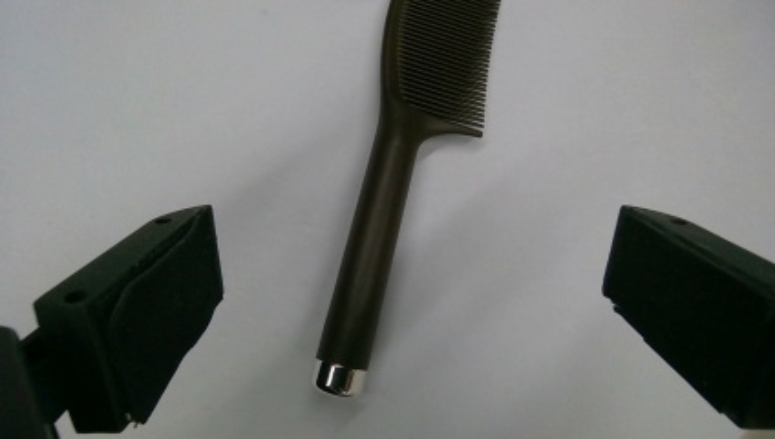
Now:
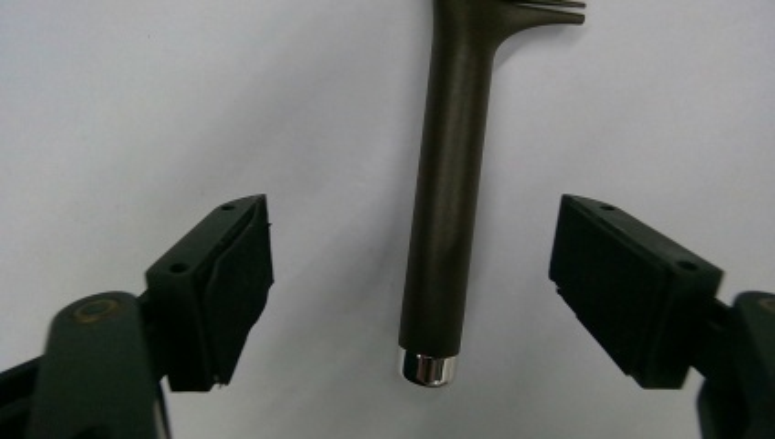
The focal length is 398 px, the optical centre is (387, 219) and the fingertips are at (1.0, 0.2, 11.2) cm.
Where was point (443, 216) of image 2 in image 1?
[369, 250]
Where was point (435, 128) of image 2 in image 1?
[370, 188]
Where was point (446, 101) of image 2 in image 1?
[380, 170]
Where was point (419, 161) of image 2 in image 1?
[355, 212]
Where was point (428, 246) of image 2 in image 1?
[353, 272]
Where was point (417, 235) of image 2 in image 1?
[346, 264]
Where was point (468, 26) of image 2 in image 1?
[403, 123]
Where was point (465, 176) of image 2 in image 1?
[388, 224]
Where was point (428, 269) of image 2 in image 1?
[350, 292]
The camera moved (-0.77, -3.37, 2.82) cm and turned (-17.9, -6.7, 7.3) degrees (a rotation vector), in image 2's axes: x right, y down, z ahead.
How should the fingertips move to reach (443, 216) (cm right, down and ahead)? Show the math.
In image 1: (369, 250)
Lens distortion: small
Without the rotation = (369, 250) rotated by (17.9, 6.7, -7.3) degrees = (412, 123)
Shift in y = 123 - 216 = -93 px
Pixels from centre = 123 - 219 = -96 px
Depth = (focal length × move down - pixels from centre × move ahead) / shift = (398 × (-3.37) - (-96) × 2.82) / (-93) = (-1341.26 - (-270.72)) / (-93) = -1070.54 / (-93) = 11.5 cm
Right of the camera = (x - centre x) × depth / focal length = (443 - 387) × 11.5 / 398 = 1.6 cm
Down from the camera = (y - centre y) × depth / focal length = (216 - 219) × 11.5 / 398 = -0.1 cm
Offset = (right, down, depth) - fingertips = (1.6, -0.1, 11.5) - (1.0, 0.2, 11.2) = (0.6, -0.3, 0.3) cm
Between the fingers? yes
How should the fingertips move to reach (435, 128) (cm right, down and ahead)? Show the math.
In image 1: (370, 188)
Lens distortion: small
Without the rotation = (370, 188) rotated by (17.9, 6.7, -7.3) degrees = (405, 55)
Shift in y = 55 - 128 = -73 px
Pixels from centre = 55 - 219 = -164 px
Depth = (focal length × move down - pixels from centre × move ahead) / shift = (398 × (-3.37) - (-164) × 2.82) / (-73) = (-1341.26 - (-462.48)) / (-73) = -878.78 / (-73) = 12.0 cm
Right of the camera = (x - centre x) × depth / focal length = (435 - 387) × 12.0 / 398 = 1.4 cm
Down from the camera = (y - centre y) × depth / focal length = (128 - 219) × 12.0 / 398 = -2.7 cm
Offset = (right, down, depth) - fingertips = (1.4, -2.7, 12.0) - (1.0, 0.2, 11.2) = (0.4, -2.9, 0.8) cm
Between the fingers? no
